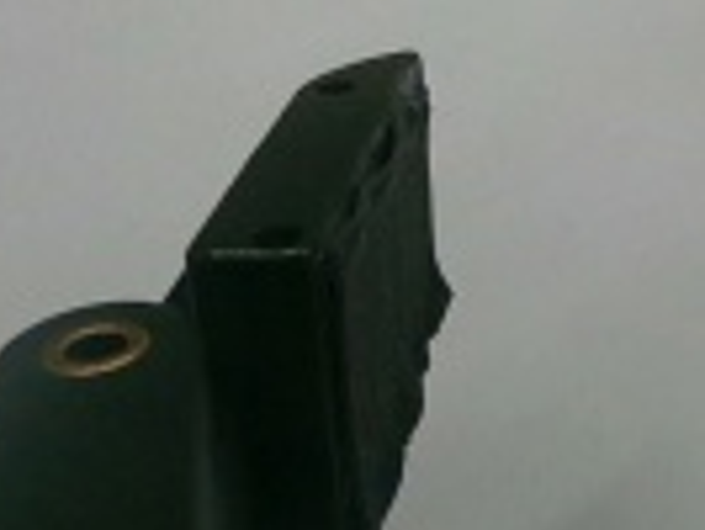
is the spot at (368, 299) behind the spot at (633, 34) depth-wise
no
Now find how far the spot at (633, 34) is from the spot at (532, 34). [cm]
roughly 1.8 cm
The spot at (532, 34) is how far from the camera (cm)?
roughly 18.9 cm
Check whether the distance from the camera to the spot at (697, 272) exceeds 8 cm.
yes
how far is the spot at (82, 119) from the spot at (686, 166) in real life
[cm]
roughly 8.8 cm
